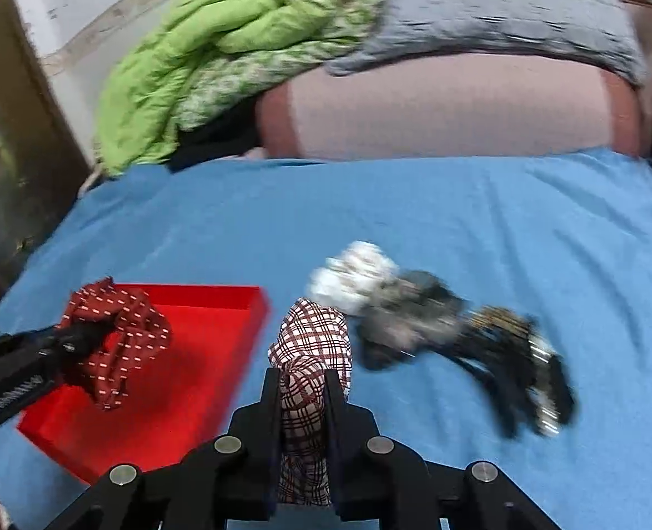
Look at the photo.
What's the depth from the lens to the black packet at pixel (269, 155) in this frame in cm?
not in the image
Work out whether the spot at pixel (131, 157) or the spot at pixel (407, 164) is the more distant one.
spot at pixel (131, 157)
